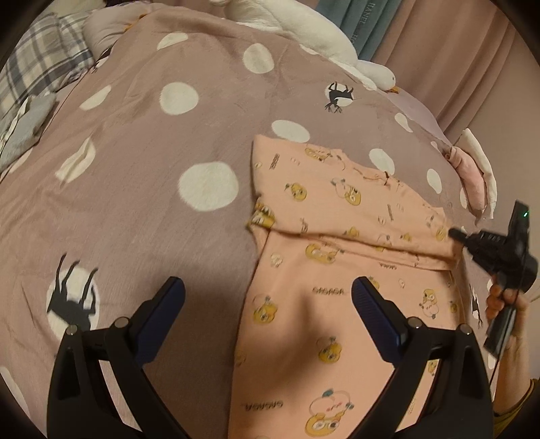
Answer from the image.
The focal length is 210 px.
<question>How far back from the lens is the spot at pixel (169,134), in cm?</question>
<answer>24.2 cm</answer>
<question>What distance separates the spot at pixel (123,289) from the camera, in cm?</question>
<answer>13.0 cm</answer>
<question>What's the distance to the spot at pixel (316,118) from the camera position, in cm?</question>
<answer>36.4 cm</answer>
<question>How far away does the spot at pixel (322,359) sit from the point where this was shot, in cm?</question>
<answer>14.1 cm</answer>
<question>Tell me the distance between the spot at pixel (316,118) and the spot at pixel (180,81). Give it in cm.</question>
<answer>26.3 cm</answer>
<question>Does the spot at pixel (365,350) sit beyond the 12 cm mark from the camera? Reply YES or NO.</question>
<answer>YES</answer>
